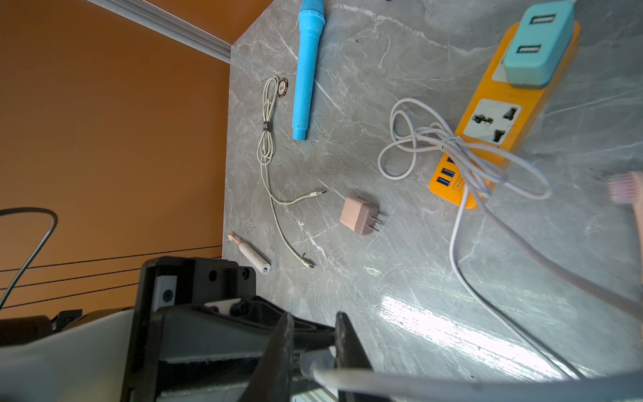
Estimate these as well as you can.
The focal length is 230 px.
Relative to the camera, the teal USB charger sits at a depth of 16 centimeters.
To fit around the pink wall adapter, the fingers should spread 5 centimeters.
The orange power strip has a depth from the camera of 21 centimeters.
